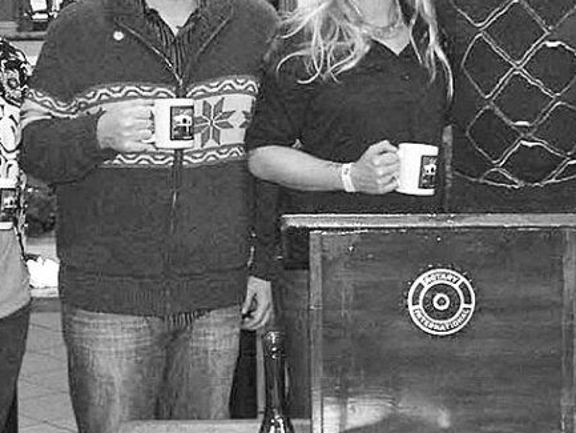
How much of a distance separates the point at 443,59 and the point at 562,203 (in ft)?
1.27

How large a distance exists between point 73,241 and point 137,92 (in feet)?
1.13

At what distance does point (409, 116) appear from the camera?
11.1ft

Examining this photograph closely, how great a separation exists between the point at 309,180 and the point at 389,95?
24 centimetres

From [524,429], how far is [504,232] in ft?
0.99

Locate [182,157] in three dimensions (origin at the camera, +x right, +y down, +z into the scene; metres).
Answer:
(-0.22, -0.12, 3.46)

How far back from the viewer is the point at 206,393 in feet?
11.7

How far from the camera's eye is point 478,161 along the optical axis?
3.54 metres

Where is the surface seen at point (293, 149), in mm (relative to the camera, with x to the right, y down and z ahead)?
(11, -133, 3379)

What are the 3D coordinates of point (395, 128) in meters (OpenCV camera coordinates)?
(0.21, -0.18, 3.38)

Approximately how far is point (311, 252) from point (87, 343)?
1.17 m

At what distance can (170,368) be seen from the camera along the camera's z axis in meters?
3.59

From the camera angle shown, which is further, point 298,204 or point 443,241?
point 298,204

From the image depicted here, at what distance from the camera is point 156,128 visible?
3.11m

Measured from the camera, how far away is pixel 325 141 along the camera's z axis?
11.2ft

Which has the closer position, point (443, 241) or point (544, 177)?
point (443, 241)

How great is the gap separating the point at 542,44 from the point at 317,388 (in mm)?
1265

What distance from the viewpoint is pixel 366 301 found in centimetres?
244

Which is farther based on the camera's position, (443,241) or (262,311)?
(262,311)

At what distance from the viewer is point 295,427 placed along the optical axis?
2.79 meters

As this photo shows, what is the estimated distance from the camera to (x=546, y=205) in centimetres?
350
